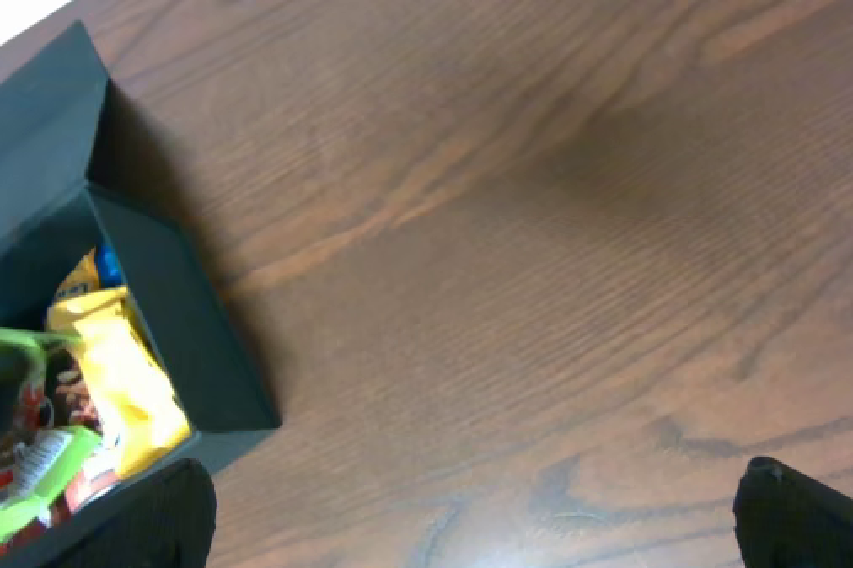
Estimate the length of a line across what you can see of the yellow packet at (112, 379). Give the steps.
Physical size ≈ 4.1 cm
Endpoints: (89, 391), (155, 360)
Size in pixels = √((155 - 89)² + (391 - 360)²) = 73 px
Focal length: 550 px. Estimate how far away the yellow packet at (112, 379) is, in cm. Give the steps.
Depth = focal length × physical size / size in pixels = 550 × 4.1 / 73 = 30.9 cm
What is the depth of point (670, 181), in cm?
33.1
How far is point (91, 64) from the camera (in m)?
0.46
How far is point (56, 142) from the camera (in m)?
0.42
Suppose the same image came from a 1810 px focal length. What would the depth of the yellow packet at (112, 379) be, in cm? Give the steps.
Depth = focal length × physical size / size in pixels = 1810 × 4.1 / 73 = 101.7 cm
